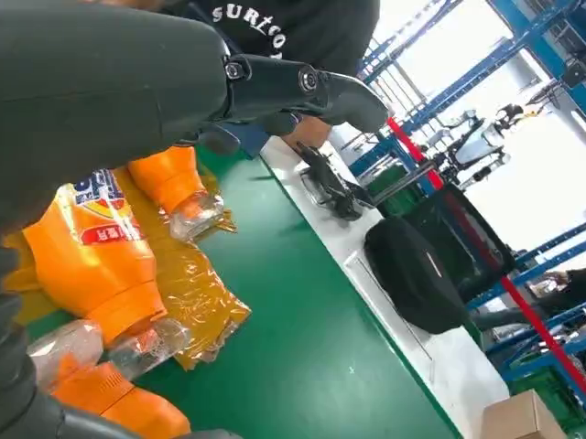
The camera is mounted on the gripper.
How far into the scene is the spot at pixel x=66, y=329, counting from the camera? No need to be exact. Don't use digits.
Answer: Twenty-four centimetres
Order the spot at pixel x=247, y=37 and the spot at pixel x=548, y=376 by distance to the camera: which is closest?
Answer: The spot at pixel x=247, y=37
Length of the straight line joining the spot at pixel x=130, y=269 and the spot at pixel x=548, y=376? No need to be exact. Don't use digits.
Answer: Two hundred forty-nine centimetres
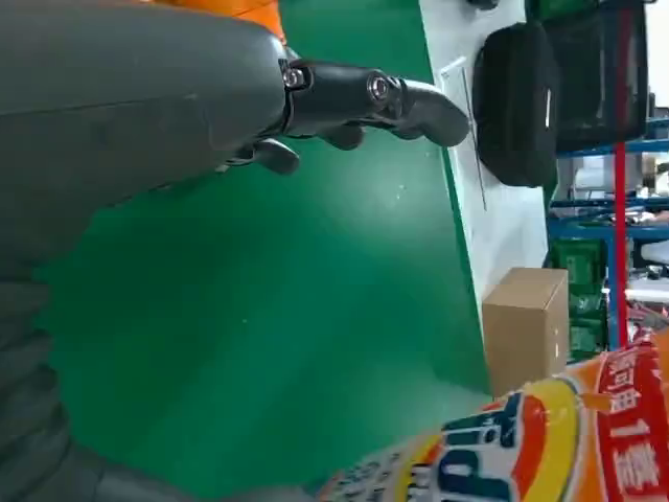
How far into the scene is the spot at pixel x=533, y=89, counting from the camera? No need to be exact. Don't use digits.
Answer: Seventy-two centimetres
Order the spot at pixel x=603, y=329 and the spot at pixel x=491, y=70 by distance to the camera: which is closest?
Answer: The spot at pixel x=491, y=70
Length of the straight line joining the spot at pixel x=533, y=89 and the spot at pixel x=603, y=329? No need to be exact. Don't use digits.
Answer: Two hundred eighteen centimetres
